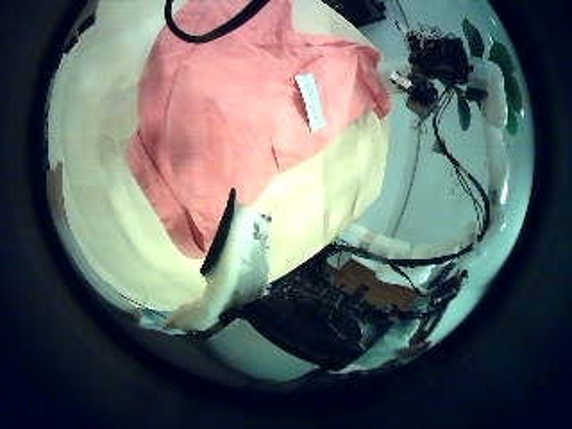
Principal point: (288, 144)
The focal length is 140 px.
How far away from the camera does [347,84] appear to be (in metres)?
0.271

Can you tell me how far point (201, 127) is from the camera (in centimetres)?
11.6

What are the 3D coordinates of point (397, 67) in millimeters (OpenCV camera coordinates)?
(444, -316, 398)

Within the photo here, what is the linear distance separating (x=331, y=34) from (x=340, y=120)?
234 mm

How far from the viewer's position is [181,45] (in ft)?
0.332

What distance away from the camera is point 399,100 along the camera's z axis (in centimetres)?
85.3

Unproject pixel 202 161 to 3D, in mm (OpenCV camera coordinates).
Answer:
(-81, 16, 115)

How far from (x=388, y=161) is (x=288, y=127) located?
120.5 centimetres

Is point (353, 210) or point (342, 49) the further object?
point (353, 210)

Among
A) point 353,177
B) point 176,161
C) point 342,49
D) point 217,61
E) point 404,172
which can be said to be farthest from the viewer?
point 404,172

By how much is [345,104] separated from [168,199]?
1.109 ft

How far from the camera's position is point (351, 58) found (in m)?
0.275

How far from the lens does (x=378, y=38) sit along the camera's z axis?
84.5 cm

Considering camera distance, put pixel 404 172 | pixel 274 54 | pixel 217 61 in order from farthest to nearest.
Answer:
pixel 404 172, pixel 274 54, pixel 217 61

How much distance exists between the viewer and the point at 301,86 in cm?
19.0

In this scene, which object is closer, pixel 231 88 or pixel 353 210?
pixel 231 88

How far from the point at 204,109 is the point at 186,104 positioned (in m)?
0.019

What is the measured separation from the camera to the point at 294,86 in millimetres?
190

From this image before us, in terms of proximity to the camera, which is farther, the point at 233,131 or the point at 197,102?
the point at 233,131

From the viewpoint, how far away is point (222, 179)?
12.8cm

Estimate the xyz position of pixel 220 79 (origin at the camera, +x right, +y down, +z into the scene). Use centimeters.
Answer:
(-7.3, -7.1, 12.8)

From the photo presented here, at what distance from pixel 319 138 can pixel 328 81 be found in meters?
0.114

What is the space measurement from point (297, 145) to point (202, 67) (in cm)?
16.1
